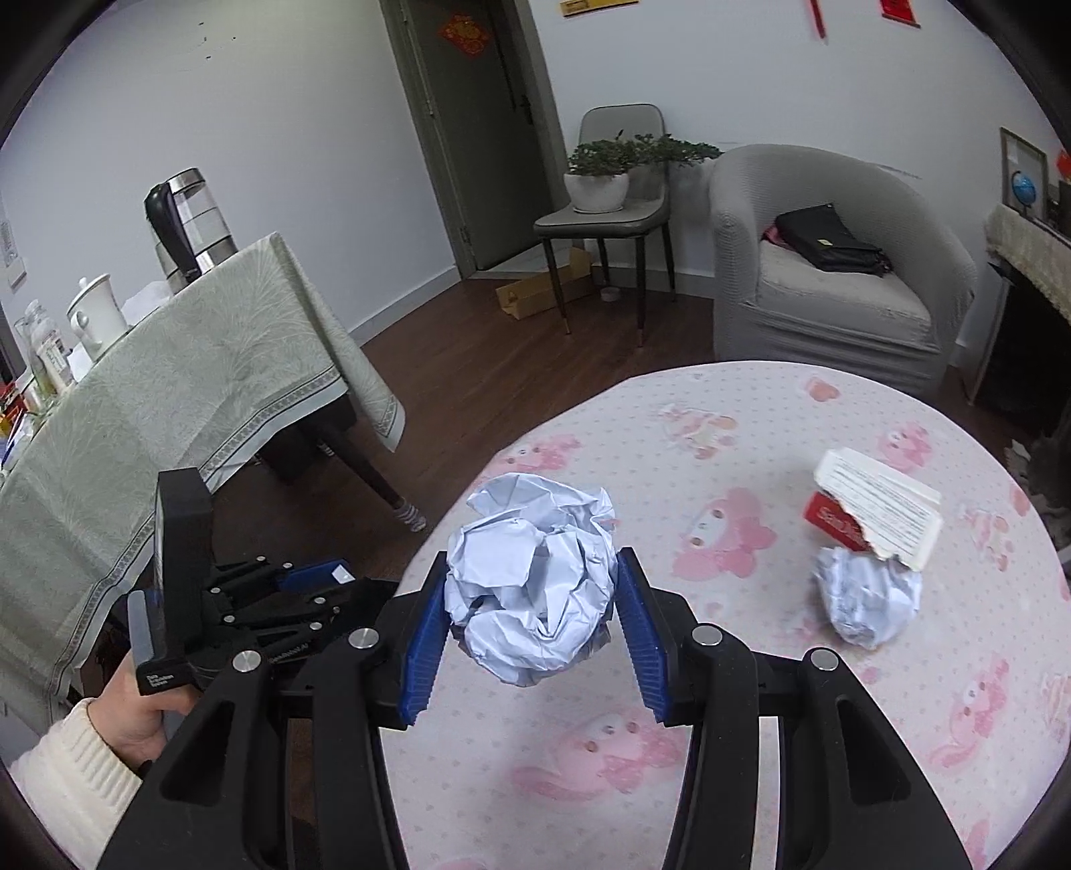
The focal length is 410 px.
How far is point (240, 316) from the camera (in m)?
0.459
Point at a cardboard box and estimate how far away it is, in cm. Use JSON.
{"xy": [536, 288], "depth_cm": 174.4}
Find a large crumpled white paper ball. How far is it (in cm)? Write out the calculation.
Position in the image: (536, 589)
Endpoints: (448, 575), (614, 586)
Apparent span = √((614 - 448)² + (586 - 575)²) = 166 px
Real span ≈ 4.3 cm
Distance = focal length × real span / apparent span = 410 × 4.3 / 166 = 10.6 cm
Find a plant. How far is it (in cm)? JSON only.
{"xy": [602, 157], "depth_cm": 98.5}
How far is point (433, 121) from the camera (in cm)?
164.2
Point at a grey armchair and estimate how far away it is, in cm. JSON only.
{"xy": [839, 299], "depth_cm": 69.8}
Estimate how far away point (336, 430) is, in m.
0.748
